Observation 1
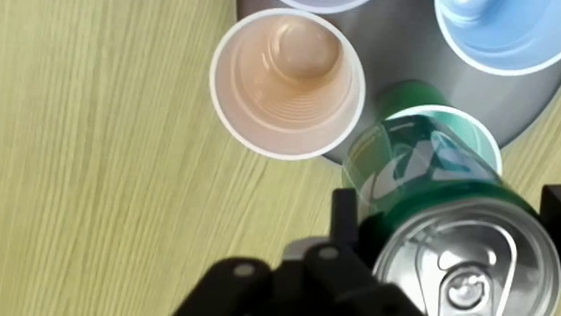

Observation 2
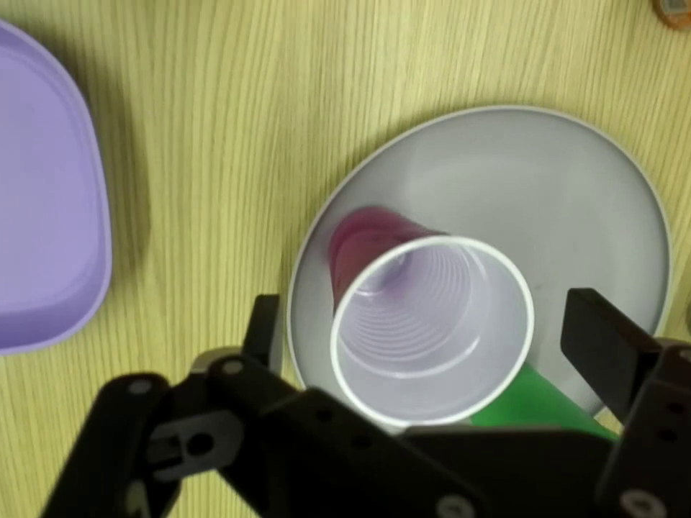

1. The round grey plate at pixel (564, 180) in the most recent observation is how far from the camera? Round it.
about 35 cm
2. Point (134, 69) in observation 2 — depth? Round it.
about 29 cm
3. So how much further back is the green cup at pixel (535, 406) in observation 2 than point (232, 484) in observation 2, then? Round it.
about 22 cm
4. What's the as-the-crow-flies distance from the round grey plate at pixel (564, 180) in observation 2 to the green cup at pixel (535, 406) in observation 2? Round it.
about 15 cm
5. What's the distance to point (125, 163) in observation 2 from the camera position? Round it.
about 30 cm
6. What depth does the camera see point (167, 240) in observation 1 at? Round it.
about 52 cm
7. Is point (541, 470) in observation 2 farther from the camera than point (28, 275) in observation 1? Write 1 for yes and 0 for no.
0
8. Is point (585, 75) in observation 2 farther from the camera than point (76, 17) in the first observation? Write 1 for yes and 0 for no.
0
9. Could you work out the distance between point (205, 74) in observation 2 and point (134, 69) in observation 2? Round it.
about 4 cm
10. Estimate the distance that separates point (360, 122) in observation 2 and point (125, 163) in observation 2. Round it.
about 14 cm
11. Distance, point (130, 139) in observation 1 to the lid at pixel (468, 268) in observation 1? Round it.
about 39 cm
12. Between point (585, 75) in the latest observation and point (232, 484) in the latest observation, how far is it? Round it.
about 32 cm
